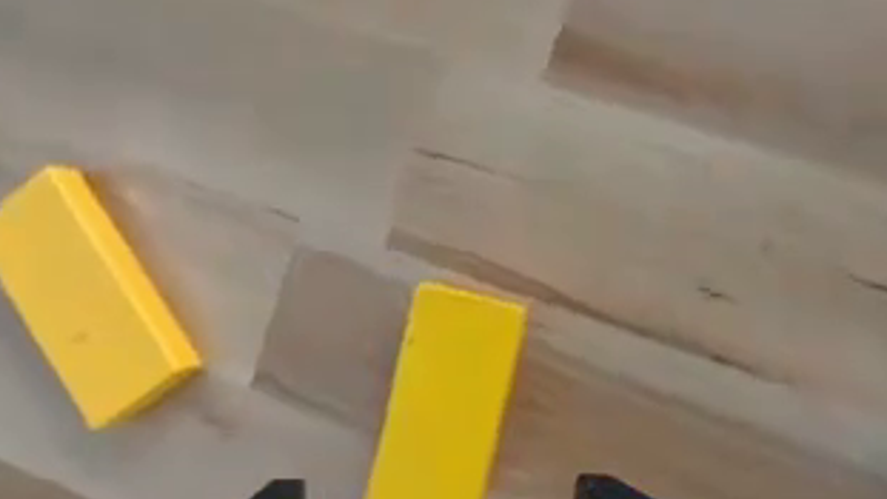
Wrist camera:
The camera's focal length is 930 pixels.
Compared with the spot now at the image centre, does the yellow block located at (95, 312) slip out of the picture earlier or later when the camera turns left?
later

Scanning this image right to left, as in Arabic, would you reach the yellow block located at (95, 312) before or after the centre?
after

